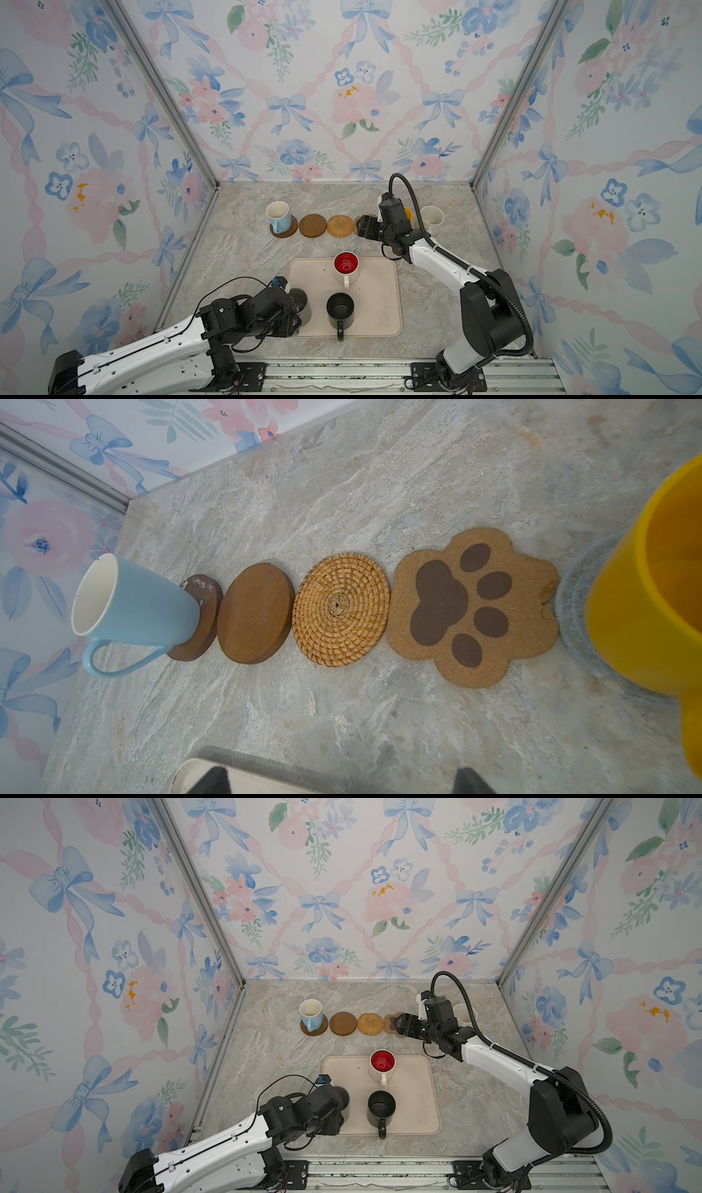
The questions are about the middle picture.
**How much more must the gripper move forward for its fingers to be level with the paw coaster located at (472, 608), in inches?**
5.6

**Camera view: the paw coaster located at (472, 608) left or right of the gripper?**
right

